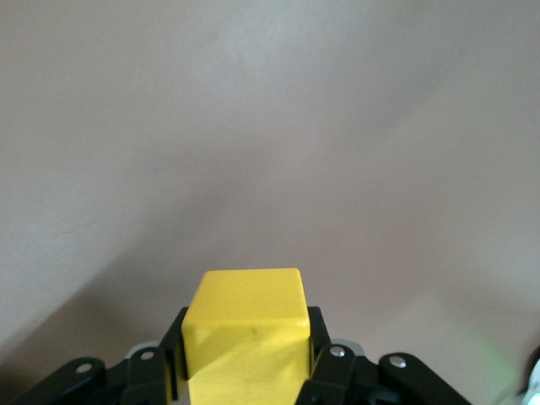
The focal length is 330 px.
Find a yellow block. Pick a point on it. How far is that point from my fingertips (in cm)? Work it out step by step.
Where the fingertips would meet: pixel (250, 322), depth: about 16.4 cm
Yellow block: pixel (246, 321), depth: about 12.4 cm
Ahead = object depth - fingertip depth = 12.4 - 16.4 = -4.0 cm
Right of the fingertips: about 0.1 cm
Down from the fingertips: about -1.5 cm
Straight-line distance = sqrt(ahead^2 + right^2 + down^2) = sqrt((-4.0)^2 + 0.1^2 + (-1.5)^2) = 4.3 cm
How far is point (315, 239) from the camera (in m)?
0.408
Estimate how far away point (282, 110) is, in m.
0.356
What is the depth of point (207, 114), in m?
0.346
